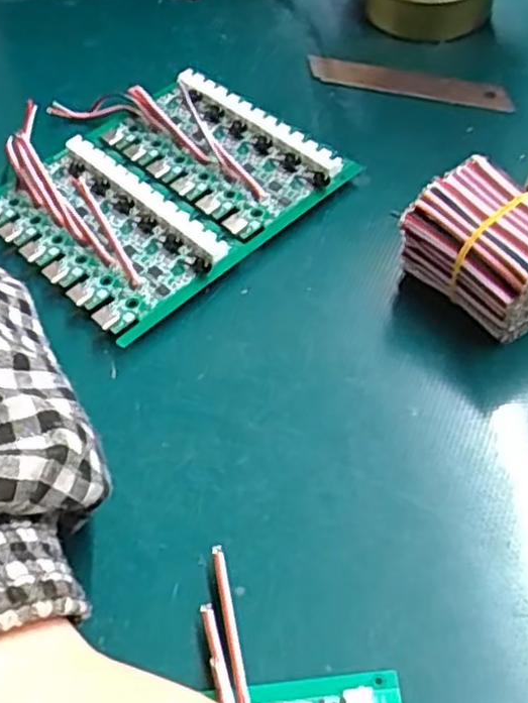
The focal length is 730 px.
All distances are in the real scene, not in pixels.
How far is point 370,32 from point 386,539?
0.858 ft

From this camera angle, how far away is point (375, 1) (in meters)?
0.354

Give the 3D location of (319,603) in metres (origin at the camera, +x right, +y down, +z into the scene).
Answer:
(0.016, 0.073, 0.210)

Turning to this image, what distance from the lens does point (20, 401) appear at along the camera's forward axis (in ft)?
0.612

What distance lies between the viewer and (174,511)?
9.14 inches

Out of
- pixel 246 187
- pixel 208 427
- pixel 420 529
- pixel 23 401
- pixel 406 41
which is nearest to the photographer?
pixel 23 401

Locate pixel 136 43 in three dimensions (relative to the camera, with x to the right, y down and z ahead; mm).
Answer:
(-74, -178, 439)

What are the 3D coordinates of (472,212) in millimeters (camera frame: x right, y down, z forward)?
(67, -45, 236)

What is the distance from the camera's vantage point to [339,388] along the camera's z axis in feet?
0.826

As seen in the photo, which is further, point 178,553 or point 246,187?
point 246,187

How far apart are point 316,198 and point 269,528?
0.137 m

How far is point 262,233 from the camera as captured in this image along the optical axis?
288mm

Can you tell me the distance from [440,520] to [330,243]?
0.121m

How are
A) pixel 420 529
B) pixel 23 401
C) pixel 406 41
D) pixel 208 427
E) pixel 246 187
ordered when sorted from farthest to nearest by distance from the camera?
pixel 406 41 > pixel 246 187 > pixel 208 427 > pixel 420 529 > pixel 23 401

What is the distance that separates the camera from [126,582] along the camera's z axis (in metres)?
0.219

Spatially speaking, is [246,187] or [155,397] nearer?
[155,397]

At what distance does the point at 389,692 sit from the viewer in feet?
0.626

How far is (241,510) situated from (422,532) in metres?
0.056

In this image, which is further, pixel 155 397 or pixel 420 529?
pixel 155 397

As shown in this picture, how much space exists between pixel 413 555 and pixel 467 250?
0.319 feet

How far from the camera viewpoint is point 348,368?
25.7cm

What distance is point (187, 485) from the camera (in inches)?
9.33
